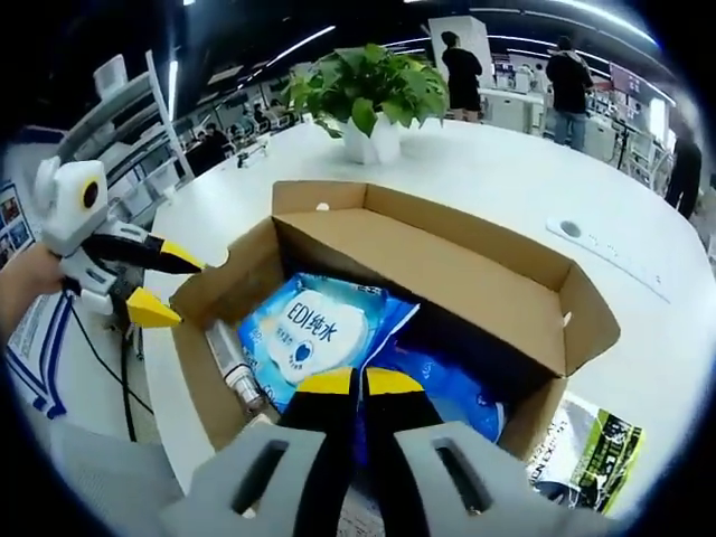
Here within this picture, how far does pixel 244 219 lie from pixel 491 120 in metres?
3.075

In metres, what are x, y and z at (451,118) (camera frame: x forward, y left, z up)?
(2.519, -1.229, 1.946)

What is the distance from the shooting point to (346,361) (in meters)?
0.138

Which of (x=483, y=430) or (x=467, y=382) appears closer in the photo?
(x=483, y=430)

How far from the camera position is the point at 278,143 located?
1080 millimetres

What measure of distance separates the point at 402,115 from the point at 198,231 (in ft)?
1.839

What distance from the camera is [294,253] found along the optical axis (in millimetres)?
250

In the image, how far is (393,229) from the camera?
10.63 inches

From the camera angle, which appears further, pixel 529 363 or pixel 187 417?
pixel 187 417

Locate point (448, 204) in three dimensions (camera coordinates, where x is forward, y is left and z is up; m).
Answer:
(0.352, -0.143, 0.097)

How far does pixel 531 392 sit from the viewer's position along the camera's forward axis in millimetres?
94

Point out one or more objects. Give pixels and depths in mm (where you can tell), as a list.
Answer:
- printed packet (587, 449)
- potted plant (366, 95): 382 mm

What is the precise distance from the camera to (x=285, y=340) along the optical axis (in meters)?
0.179

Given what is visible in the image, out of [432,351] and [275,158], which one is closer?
[432,351]

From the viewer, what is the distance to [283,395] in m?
0.144

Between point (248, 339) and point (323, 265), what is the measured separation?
103 mm

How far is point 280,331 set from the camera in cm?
19.0

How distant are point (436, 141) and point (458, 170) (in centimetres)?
22.9
